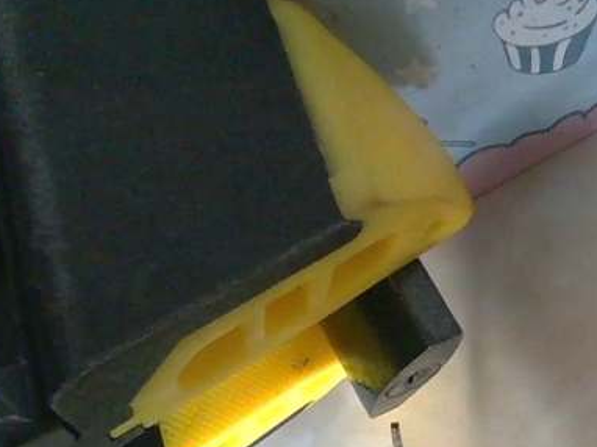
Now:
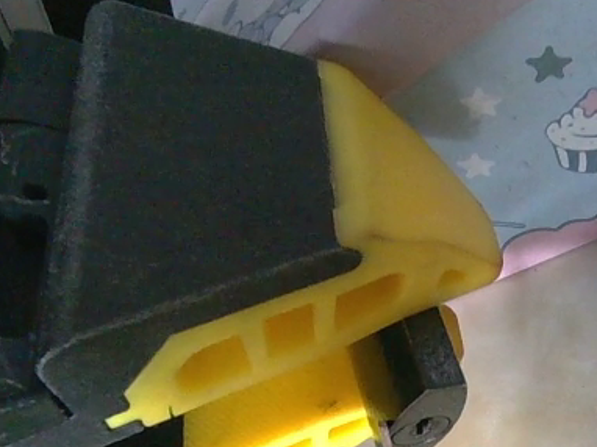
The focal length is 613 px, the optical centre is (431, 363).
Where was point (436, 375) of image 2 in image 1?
moved
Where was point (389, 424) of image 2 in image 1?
moved
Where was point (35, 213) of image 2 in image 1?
moved
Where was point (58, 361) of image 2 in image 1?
moved
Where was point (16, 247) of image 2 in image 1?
moved
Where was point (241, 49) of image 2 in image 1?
moved
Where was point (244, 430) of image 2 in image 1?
moved
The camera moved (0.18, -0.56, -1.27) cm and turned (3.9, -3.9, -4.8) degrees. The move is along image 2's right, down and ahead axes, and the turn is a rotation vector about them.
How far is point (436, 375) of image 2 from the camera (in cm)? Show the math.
Match in image 1: it moved, so can't triangulate
Depth by eye ~ 10.3 cm
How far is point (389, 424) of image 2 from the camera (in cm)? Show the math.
Match in image 1: it moved, so can't triangulate
Depth by eye ~ 11.1 cm
